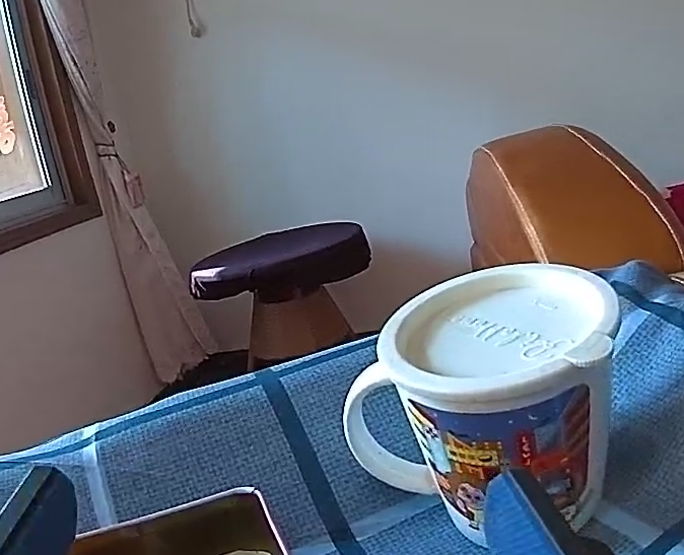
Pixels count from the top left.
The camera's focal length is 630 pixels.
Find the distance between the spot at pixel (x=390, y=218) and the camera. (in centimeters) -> The depth is 241.7 cm.
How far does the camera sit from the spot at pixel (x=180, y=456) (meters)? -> The spot at pixel (x=180, y=456) sits about 0.301 m away.
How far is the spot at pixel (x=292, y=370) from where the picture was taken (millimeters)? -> 340 mm or so.
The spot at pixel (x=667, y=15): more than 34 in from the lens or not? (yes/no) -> yes
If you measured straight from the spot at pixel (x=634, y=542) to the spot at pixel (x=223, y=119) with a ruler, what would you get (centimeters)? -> Just about 237.1 cm.
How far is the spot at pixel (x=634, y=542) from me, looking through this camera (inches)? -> 8.7 in, roughly.
